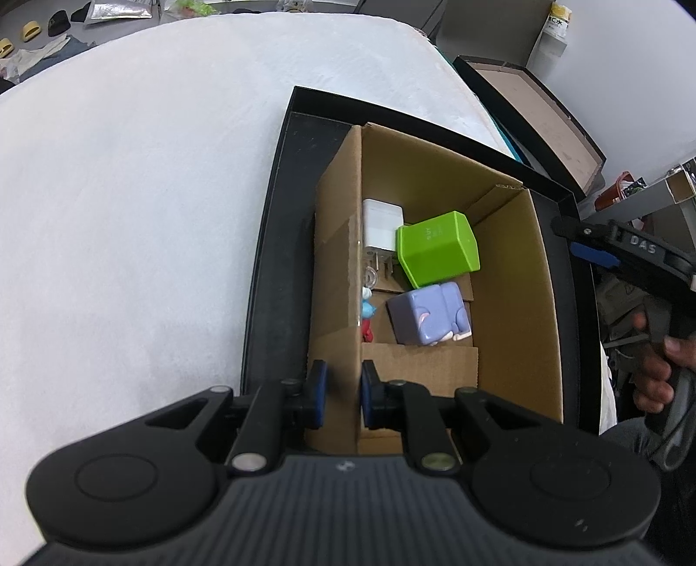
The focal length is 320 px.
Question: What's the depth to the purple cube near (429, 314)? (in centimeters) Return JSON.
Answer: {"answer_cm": 21.9}

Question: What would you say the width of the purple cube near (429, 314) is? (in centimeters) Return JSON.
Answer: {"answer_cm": 4.0}

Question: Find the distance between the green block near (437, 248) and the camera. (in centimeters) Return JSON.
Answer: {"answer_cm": 22.2}

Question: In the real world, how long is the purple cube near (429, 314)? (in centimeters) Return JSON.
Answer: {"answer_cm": 5.8}

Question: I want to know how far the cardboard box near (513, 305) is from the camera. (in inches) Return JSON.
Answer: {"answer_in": 9.2}

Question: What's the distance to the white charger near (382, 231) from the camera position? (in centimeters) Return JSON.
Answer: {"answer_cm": 25.1}

